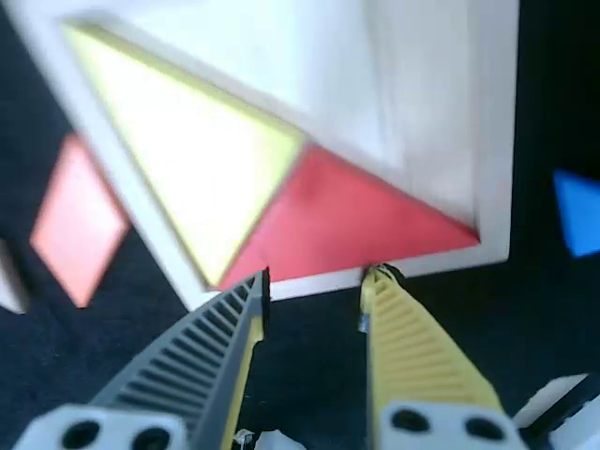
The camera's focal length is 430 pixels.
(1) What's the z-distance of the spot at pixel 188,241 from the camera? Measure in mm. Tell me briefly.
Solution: It's 150 millimeters away.
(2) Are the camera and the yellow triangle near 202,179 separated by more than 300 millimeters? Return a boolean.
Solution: false
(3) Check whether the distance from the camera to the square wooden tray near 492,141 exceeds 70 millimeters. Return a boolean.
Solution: true
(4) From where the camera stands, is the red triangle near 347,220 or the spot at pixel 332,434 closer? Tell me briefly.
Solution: The red triangle near 347,220 is closer to the camera.
